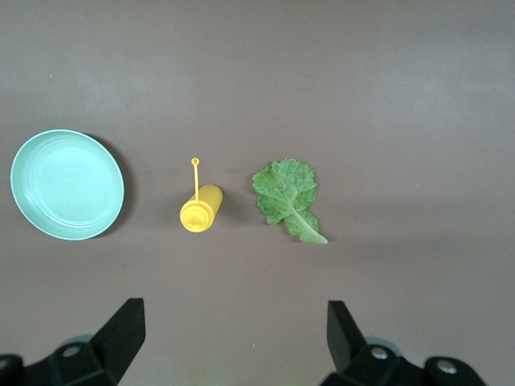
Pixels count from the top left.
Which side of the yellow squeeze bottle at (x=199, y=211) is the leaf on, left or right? right
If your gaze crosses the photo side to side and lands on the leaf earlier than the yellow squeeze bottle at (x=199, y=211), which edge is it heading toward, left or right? left
